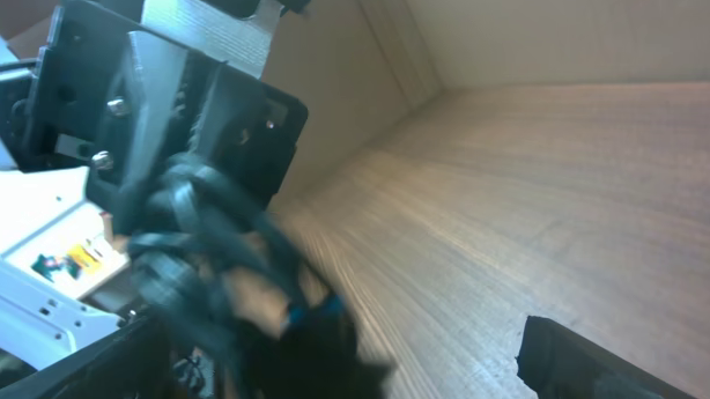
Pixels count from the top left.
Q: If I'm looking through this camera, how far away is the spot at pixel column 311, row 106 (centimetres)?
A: 91.9
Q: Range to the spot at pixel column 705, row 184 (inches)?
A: 14.2
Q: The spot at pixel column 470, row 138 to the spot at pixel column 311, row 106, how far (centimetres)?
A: 40.6
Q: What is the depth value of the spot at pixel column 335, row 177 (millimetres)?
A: 906
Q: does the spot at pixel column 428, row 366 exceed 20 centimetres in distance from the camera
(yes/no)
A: yes
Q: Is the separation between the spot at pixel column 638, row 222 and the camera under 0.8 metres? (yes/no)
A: yes
